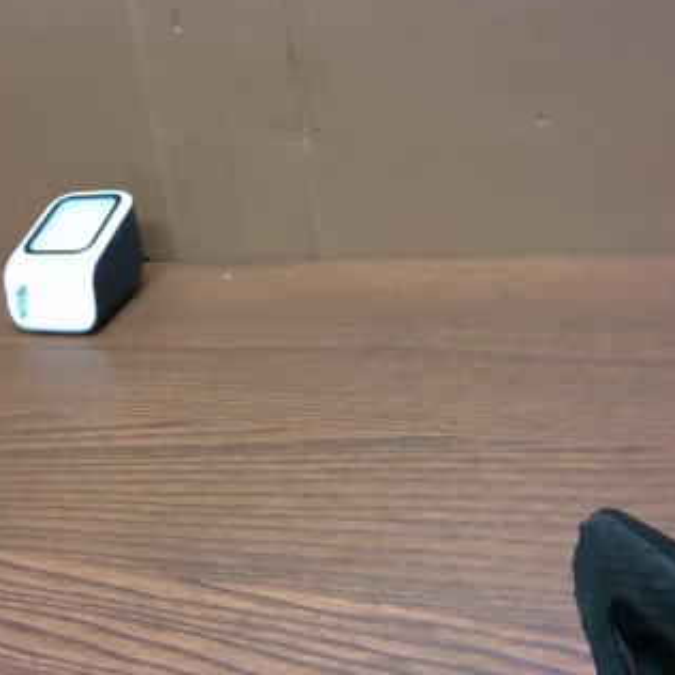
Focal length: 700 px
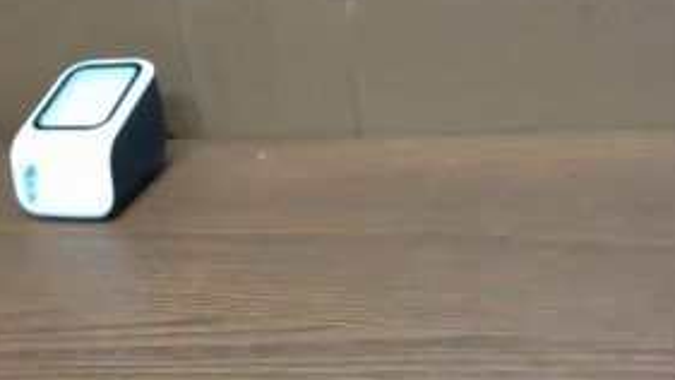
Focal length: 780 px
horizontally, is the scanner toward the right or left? left
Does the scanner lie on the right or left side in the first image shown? left
